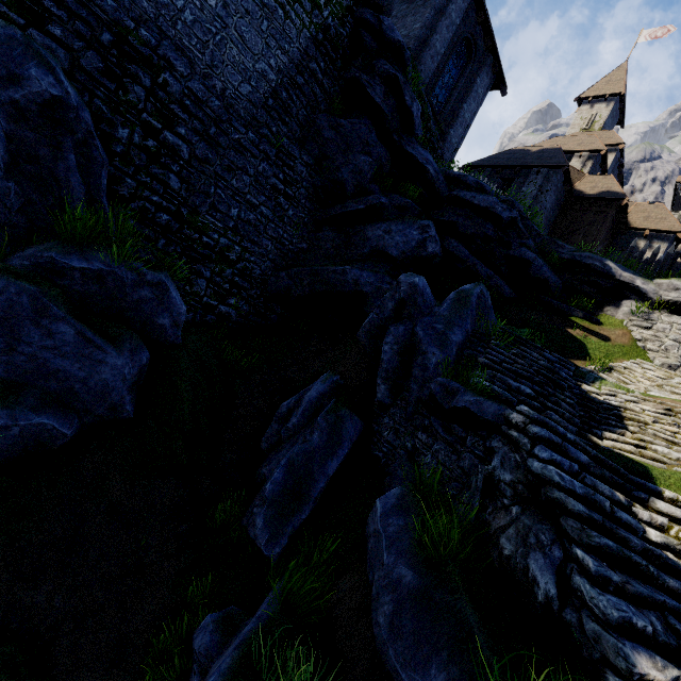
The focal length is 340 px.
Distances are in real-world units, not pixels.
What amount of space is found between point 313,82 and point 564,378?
12.7 metres

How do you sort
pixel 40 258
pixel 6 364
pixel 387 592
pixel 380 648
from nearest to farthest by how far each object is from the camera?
1. pixel 380 648
2. pixel 387 592
3. pixel 6 364
4. pixel 40 258

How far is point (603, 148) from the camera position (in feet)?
83.9

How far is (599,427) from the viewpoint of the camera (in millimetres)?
7168

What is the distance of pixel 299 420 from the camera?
8195 mm

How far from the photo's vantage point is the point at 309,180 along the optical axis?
12.9 meters

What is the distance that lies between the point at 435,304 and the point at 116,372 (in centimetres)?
820

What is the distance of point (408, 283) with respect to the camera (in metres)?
9.61

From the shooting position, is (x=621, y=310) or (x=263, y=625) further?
(x=621, y=310)

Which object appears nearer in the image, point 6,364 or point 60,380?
point 6,364

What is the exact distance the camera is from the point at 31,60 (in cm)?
623

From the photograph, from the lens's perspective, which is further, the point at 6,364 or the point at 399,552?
the point at 6,364

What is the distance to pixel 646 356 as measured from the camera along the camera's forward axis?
44.9ft

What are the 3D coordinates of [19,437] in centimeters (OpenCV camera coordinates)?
(-492, 149, 523)

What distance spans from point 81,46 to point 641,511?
14134 millimetres

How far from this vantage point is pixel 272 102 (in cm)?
1150

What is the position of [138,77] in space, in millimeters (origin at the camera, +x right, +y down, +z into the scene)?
(-5219, -6816, 8812)

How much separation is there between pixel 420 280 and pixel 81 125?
8791mm

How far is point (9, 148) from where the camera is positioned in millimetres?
6363

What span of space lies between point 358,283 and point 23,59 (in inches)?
371

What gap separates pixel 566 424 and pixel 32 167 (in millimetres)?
11911

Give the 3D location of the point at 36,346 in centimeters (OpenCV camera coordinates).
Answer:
(-484, 9, 542)

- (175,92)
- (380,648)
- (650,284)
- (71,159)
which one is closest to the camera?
(380,648)
